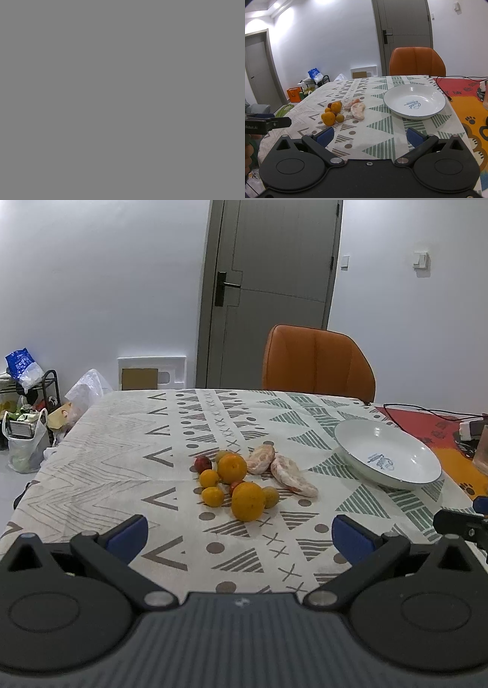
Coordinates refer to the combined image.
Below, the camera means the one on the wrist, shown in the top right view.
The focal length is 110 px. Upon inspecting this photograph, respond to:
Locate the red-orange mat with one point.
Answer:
[469, 106]

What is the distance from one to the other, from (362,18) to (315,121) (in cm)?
174.3

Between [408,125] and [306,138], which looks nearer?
[306,138]

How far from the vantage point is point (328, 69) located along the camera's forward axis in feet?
6.441

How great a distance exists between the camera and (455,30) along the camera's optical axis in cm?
74.2

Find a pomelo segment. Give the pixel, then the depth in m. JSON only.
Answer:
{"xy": [358, 110], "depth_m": 0.362}

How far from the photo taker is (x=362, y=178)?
0.044 m

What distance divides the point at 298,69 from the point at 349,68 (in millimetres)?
1227

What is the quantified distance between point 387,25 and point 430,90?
155.4 cm

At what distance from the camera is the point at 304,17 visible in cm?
145.9

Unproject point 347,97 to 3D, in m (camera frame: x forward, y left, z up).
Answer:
(0.467, 0.095, 0.013)

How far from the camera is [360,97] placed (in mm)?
463

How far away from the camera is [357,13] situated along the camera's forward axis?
140.8cm

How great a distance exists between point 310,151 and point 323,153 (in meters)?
0.015

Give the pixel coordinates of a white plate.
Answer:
[397,109]

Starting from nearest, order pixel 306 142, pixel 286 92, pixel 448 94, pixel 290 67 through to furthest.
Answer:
pixel 306 142, pixel 448 94, pixel 290 67, pixel 286 92

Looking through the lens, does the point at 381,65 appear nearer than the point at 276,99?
Yes

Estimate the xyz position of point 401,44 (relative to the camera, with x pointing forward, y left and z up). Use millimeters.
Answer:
(1573, -491, 870)

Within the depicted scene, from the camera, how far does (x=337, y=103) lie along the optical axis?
0.387 meters

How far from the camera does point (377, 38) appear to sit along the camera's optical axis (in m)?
1.583
